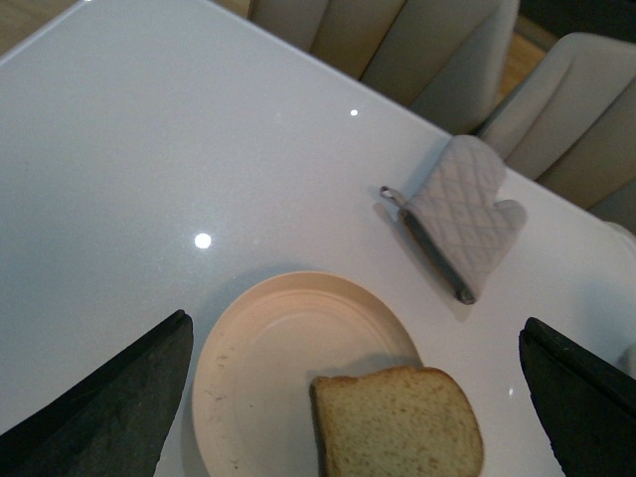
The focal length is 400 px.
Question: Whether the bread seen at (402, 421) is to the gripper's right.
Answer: Yes

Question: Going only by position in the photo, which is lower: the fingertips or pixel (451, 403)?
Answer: Pixel (451, 403)

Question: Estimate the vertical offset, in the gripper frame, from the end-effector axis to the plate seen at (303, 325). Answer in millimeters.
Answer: 195 millimetres down

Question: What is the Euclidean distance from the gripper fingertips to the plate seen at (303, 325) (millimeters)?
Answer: 296 millimetres

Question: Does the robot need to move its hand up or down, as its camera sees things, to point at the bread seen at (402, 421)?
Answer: Down

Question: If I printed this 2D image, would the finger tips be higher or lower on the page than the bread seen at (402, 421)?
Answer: Higher

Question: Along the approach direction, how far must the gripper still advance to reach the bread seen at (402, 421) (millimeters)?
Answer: 136 millimetres

